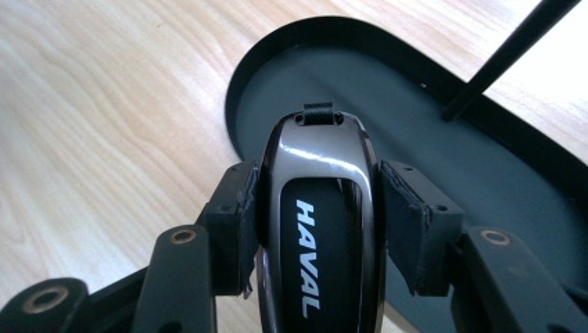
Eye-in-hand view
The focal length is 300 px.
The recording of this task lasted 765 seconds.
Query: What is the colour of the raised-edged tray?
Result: Black or very dark grey
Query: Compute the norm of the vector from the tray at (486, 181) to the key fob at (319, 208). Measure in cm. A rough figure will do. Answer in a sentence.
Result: The Euclidean distance from the tray at (486, 181) to the key fob at (319, 208) measures 19 centimetres.
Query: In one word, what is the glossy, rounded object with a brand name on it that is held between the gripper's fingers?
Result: Fob
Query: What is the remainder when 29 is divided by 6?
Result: The remainder is 5.
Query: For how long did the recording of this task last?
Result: The recording lasted 765 seconds.
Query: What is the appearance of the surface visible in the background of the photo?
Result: The surface is pale with a wood-grain pattern.
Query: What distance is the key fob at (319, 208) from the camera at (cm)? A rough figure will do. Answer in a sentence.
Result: The image puts the key fob at (319, 208) at a depth of 9 centimetres.
